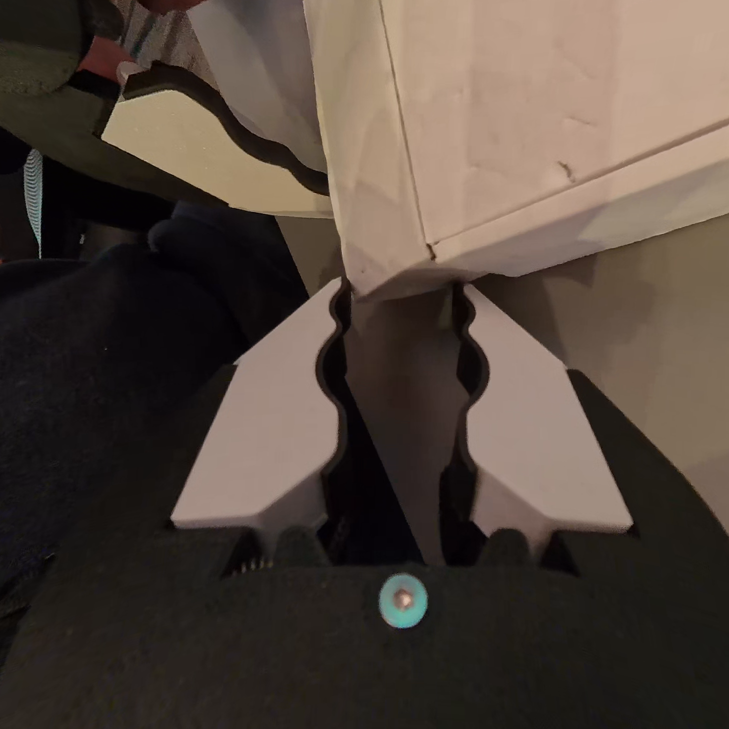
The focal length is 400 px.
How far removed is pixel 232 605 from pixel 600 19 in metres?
0.116

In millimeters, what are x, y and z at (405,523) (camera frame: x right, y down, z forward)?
(21, 74, 199)

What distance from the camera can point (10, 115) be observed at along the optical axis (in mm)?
114

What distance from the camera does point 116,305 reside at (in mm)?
219

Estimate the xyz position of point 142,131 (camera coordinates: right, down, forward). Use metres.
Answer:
(-0.067, -0.072, 0.123)

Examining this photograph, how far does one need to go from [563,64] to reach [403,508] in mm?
177

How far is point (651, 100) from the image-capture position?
0.065 m

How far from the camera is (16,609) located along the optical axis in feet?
0.472

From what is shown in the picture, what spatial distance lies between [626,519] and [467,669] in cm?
3.5

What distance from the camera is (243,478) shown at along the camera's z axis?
73 mm

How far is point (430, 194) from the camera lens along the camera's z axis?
10.4 cm

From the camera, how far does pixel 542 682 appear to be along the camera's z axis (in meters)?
0.045

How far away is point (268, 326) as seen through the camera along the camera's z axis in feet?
0.799

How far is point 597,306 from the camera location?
12.3cm

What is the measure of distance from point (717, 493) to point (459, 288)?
9.2 cm

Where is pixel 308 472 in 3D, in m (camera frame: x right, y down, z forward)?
(-0.009, 0.018, 0.073)

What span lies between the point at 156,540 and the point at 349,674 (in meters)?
0.035

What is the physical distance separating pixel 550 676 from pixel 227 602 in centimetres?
3.8
